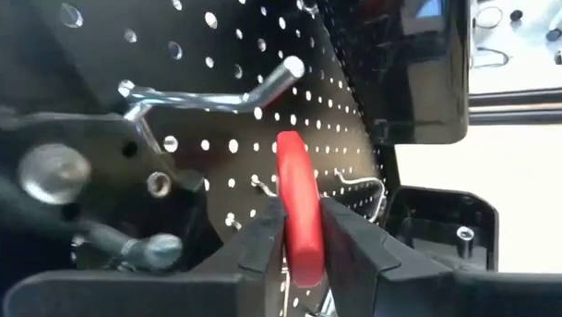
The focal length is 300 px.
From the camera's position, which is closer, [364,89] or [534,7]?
[364,89]

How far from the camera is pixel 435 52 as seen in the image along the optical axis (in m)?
0.165

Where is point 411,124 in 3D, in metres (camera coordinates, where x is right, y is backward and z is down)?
(0.092, -0.211, -0.024)

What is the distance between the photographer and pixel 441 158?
50.9 cm

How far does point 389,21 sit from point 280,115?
80 millimetres

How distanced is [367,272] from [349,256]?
1.0 centimetres

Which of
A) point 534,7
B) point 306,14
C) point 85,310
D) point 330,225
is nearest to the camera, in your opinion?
point 85,310

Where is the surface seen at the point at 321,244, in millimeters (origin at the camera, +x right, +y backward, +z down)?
(12, -88, 25)

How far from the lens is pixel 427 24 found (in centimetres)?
15.5

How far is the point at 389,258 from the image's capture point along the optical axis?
63 millimetres

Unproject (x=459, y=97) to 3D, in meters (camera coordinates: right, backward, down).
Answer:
(0.106, -0.178, -0.036)

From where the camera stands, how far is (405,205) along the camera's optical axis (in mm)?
383

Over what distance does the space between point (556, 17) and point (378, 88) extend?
2661 mm

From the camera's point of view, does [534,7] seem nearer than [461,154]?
No

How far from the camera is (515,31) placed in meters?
2.084

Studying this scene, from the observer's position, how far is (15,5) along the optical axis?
69 millimetres

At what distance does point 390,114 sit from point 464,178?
330mm

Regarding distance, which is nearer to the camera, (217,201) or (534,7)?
(217,201)

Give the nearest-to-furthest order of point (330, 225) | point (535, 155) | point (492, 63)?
1. point (330, 225)
2. point (535, 155)
3. point (492, 63)

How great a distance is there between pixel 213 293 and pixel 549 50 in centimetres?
253.4

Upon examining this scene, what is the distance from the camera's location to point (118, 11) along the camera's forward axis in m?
0.090

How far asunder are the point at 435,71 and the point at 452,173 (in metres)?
0.369

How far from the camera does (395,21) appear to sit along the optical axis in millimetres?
163
